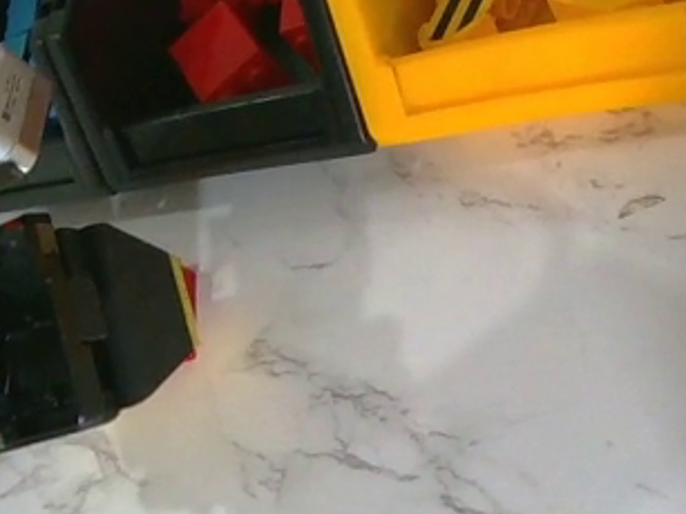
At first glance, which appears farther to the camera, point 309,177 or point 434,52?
point 309,177

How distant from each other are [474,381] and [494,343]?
0.014 m

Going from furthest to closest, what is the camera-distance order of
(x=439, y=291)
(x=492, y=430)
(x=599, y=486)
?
(x=439, y=291), (x=492, y=430), (x=599, y=486)

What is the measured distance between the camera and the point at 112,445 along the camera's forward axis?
13.70 inches

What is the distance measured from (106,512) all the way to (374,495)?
11.6 cm

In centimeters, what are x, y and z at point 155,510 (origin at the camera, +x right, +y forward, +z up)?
(-7.0, 32.7, -9.5)

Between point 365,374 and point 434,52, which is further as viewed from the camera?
point 365,374

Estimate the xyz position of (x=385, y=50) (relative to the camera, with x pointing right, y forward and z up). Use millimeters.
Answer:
(14, 292, 68)

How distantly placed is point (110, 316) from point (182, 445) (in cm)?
8.0

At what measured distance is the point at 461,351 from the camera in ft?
0.956

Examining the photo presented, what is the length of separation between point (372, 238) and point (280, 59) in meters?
0.094

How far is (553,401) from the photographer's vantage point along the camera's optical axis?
270mm

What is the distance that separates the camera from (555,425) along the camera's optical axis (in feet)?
0.876

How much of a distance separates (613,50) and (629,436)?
4.44 inches

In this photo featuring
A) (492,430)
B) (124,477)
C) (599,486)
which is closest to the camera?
(599,486)

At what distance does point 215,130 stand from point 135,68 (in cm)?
5.9

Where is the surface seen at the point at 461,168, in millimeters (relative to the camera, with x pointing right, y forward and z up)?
(43, 318, 32)

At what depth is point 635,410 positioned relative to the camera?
0.258 metres

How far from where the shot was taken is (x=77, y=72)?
0.337 meters

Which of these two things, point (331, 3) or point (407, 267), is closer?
point (331, 3)

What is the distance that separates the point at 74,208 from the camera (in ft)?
1.359

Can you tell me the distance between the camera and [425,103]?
0.945ft

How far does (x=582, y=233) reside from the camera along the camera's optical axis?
28.6cm
